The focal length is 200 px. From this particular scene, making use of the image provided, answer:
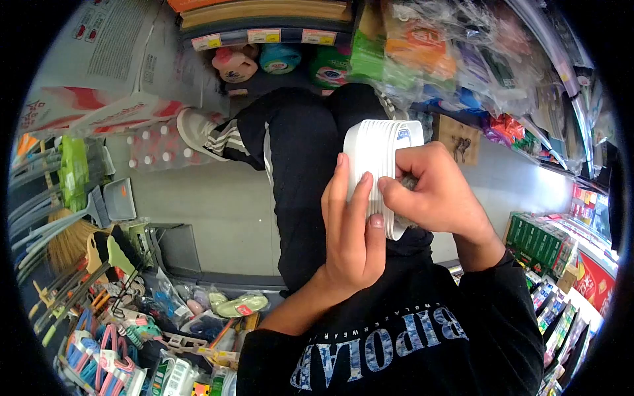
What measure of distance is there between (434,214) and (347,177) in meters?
0.10

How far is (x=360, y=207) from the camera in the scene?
0.650 feet

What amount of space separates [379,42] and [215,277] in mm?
1204

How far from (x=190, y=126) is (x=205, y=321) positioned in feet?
2.80

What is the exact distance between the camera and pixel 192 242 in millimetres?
935

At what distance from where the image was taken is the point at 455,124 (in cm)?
72.6

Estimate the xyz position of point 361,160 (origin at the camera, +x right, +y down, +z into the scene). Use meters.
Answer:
(0.047, -0.046, 0.204)

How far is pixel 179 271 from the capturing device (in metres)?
0.94

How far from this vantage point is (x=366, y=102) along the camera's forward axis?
12.68 inches

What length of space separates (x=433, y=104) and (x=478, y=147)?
359mm

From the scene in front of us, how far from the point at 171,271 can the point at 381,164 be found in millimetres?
1249

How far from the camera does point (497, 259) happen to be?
0.21m

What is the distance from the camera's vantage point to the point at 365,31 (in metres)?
0.27

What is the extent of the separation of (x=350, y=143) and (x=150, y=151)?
70.9cm

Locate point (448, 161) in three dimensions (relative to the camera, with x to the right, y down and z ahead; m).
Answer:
(0.124, -0.040, 0.157)

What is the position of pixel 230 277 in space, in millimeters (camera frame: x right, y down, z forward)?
(-463, 398, 981)

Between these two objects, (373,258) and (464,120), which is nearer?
(373,258)

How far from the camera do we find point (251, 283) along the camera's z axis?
0.94 meters

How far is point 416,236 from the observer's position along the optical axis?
0.35 metres
